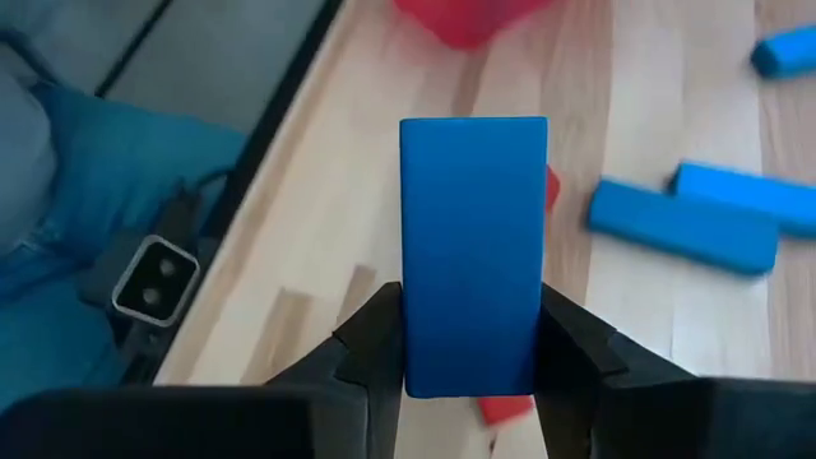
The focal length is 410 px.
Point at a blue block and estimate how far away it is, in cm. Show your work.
Pixel: (472, 158)
Edges: (473, 119), (473, 395)
Size in the image = 395 - 119 = 276 px
Actual size ≈ 5.9 cm
Distance from the camera = focal length * actual size / size in the image = 410 * 5.9 / 276 = 8.8 cm
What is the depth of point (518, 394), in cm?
9.0
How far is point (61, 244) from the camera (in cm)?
57.1
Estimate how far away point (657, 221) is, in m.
0.222
